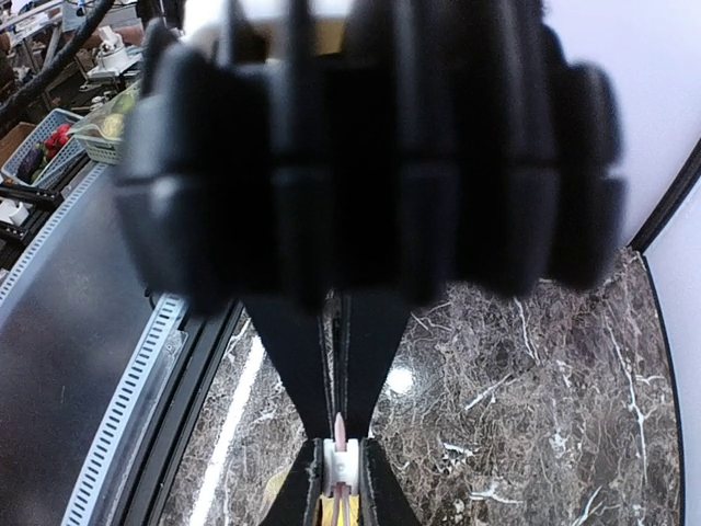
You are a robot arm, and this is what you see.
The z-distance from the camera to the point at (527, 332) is 49.7 centimeters.
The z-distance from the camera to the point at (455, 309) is 52.2 centimeters.
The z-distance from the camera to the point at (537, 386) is 44.6 centimeters.
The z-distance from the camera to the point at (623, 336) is 48.7 centimeters.
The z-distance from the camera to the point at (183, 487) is 35.9 centimeters.
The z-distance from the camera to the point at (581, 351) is 47.6 centimeters.
